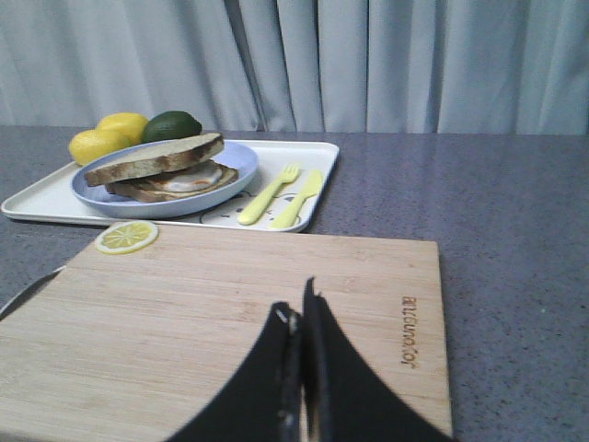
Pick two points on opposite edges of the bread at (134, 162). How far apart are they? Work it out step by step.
True size ≈ 16.2 cm
Opposite edges: (86, 172), (223, 145)
Size in pixels = √((223 - 86)² + (172 - 145)²) = 140 px
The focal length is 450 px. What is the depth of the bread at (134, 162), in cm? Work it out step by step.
Depth = focal length · true size / size in pixels = 450 · 16.2 / 140 = 52.1 cm
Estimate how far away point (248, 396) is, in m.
0.073
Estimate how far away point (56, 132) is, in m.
0.900
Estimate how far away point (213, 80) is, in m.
0.755
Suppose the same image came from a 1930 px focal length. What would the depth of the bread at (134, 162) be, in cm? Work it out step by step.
Depth = focal length · true size / size in pixels = 1930 · 16.2 / 140 = 223.3 cm
